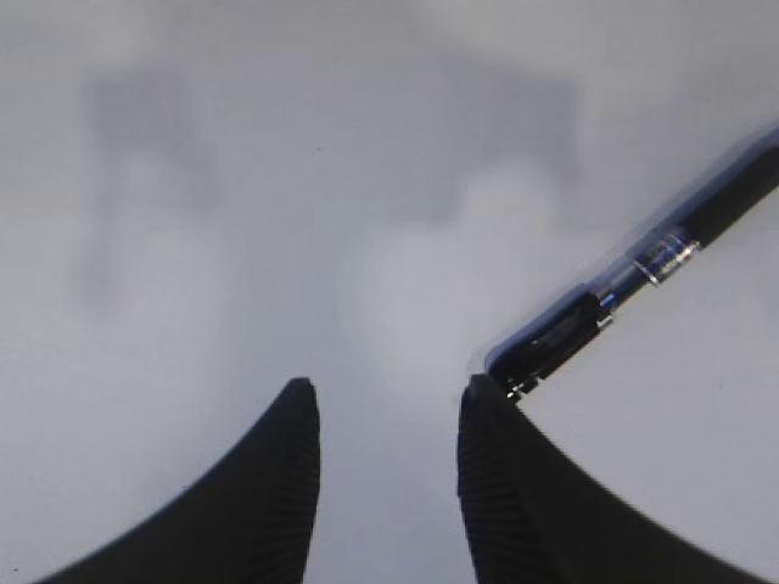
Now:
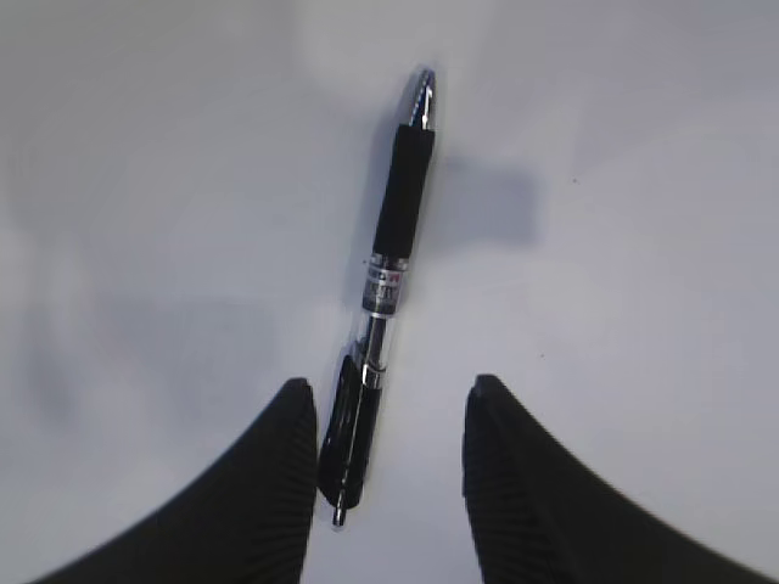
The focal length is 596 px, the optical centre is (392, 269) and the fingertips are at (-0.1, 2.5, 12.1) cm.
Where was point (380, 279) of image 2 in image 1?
[679, 254]
